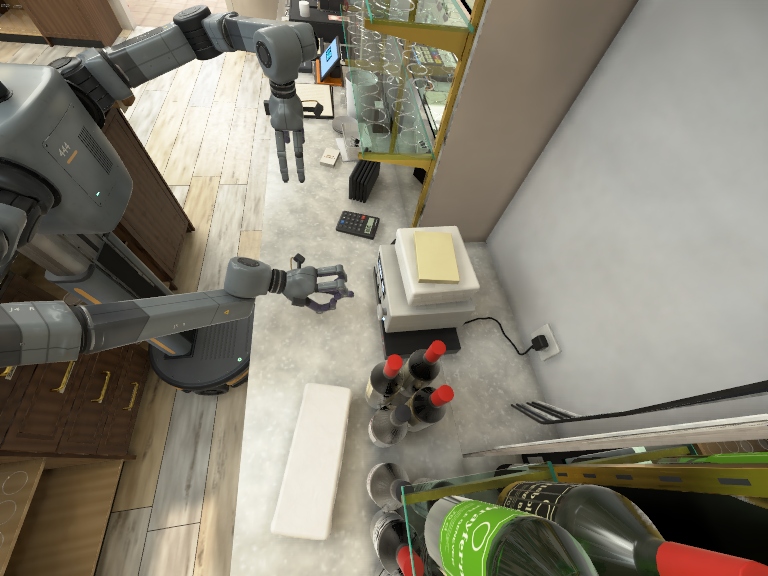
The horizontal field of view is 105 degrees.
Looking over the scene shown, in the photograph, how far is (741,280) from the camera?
0.431 meters

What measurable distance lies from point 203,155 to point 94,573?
9.540 ft

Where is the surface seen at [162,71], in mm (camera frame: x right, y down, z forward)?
(-631, -617, 848)

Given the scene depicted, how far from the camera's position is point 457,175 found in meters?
0.848

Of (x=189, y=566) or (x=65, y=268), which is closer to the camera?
(x=65, y=268)

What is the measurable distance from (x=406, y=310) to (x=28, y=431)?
1351 millimetres

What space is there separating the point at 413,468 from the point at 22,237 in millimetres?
953

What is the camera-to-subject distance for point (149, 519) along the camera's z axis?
1438 millimetres

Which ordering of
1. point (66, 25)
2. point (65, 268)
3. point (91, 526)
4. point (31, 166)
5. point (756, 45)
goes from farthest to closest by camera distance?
point (66, 25)
point (91, 526)
point (65, 268)
point (31, 166)
point (756, 45)

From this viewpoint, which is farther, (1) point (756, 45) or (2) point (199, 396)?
(2) point (199, 396)

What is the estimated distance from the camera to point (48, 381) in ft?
3.555

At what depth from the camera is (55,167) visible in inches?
25.51

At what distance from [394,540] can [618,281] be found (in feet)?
2.123

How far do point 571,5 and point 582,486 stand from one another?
2.514 feet

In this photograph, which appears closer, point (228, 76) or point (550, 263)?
point (550, 263)

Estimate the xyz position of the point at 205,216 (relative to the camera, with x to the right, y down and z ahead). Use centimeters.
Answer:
(-144.3, -57.8, 240.5)

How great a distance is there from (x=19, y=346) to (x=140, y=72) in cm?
82.2

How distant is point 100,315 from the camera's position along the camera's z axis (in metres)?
0.473

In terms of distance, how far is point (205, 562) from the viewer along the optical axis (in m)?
1.384

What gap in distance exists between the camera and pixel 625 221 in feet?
1.954

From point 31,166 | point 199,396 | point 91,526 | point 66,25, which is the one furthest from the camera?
point 66,25

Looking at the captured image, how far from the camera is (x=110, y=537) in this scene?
4.559 feet

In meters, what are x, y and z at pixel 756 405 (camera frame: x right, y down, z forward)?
(0.529, 0.167, 0.423)
